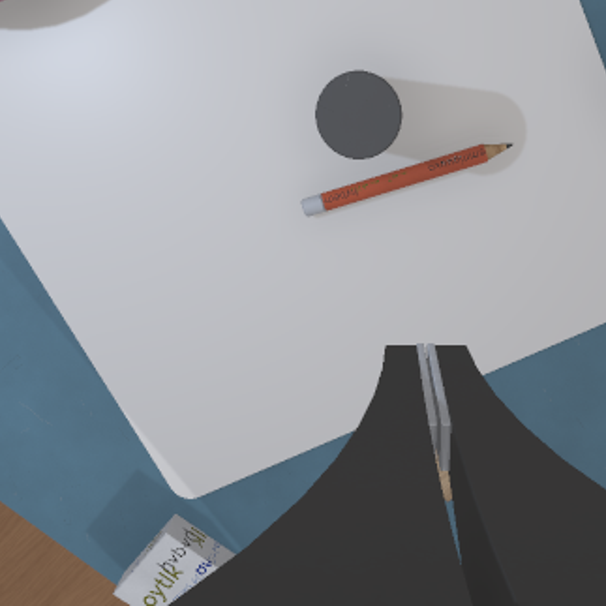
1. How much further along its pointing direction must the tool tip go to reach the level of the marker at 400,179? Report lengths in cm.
25.6 cm
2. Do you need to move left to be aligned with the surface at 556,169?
no
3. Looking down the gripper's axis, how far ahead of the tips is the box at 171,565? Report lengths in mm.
246 mm
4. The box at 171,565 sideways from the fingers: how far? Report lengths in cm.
left 15.2 cm
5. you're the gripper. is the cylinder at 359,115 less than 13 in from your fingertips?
yes
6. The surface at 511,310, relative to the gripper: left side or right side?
right
